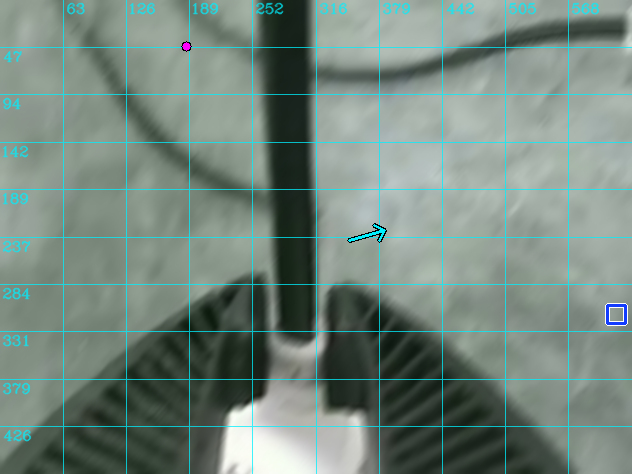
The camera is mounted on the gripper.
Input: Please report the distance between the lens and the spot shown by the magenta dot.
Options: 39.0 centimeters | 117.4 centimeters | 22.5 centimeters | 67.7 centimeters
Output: 22.5 centimeters
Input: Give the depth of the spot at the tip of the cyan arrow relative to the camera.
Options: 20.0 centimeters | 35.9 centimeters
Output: 20.0 centimeters
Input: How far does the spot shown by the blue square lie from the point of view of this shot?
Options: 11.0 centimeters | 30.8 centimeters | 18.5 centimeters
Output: 18.5 centimeters
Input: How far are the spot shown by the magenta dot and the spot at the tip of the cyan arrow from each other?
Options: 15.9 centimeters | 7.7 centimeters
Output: 7.7 centimeters
